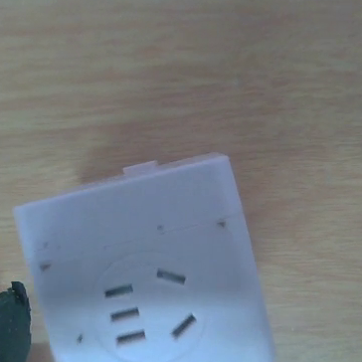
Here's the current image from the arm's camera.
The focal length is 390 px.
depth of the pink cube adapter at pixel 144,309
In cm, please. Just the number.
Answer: 10.4
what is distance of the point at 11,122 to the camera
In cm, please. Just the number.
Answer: 16.1
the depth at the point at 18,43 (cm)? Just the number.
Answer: 15.8
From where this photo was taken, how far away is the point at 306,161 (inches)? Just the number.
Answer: 6.2
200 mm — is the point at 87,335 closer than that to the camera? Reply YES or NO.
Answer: YES
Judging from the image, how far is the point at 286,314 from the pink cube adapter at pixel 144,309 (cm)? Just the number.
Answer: 8.4
